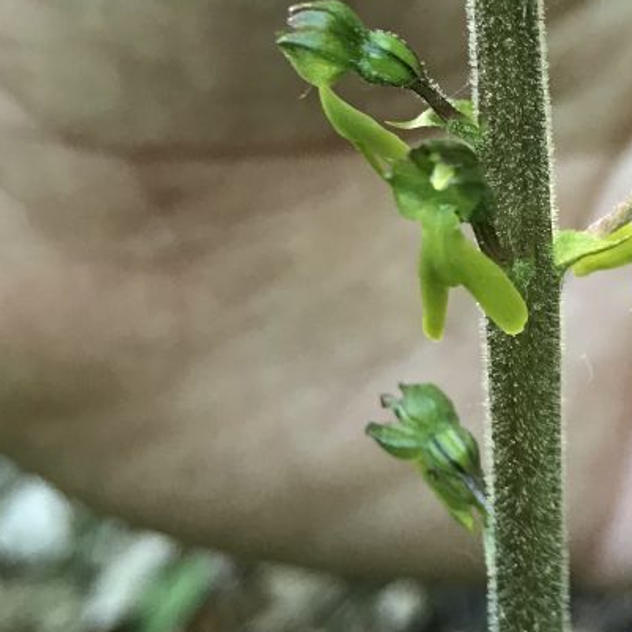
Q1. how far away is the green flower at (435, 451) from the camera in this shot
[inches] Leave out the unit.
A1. 10.0

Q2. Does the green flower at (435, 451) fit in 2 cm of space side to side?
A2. yep

